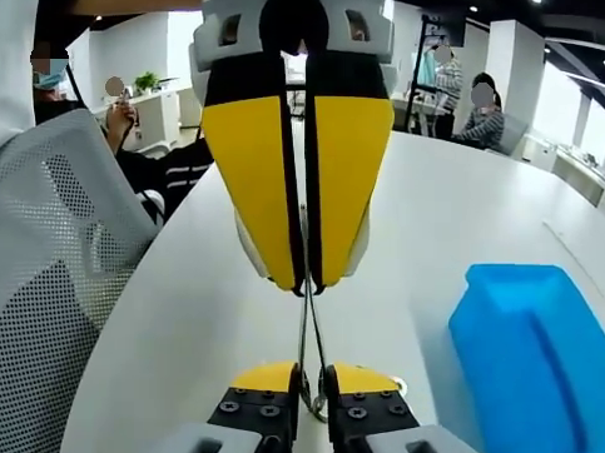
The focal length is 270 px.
Query: How far is the spot at (139,308) from where the picture was taken? [cm]
Result: That's 16.6 cm.
Query: How far is the spot at (392,232) from where the picture was taken? [cm]
Result: That's 26.5 cm.
Query: How far is the spot at (120,406) from where the picture was taken? [cm]
Result: That's 10.2 cm.
